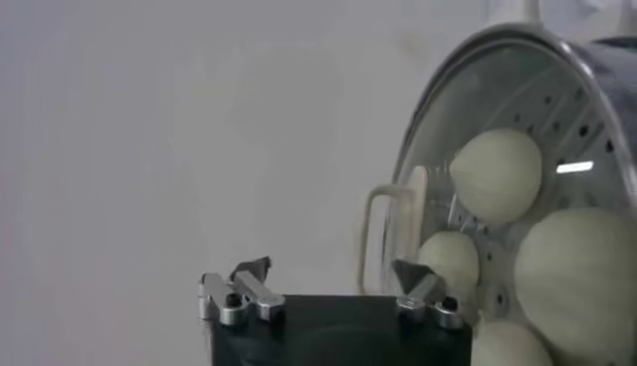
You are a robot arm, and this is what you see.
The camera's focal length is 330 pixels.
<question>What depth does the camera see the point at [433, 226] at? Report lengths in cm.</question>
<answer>35.4 cm</answer>
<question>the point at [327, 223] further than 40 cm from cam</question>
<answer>Yes</answer>
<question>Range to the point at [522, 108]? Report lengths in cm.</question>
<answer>25.7 cm</answer>
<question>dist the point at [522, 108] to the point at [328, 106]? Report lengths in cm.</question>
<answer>35.5 cm</answer>
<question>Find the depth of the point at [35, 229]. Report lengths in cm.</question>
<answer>54.6 cm</answer>
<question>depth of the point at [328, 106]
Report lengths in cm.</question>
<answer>57.2 cm</answer>
